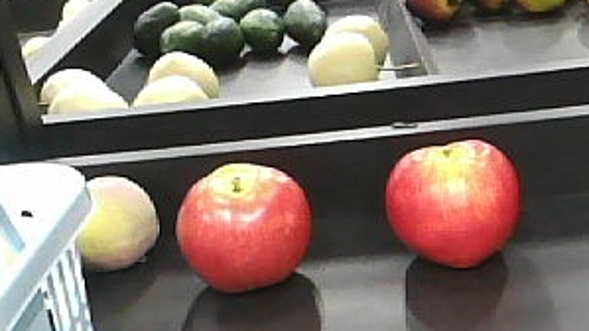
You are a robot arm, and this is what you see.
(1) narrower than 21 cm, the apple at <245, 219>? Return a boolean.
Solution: true
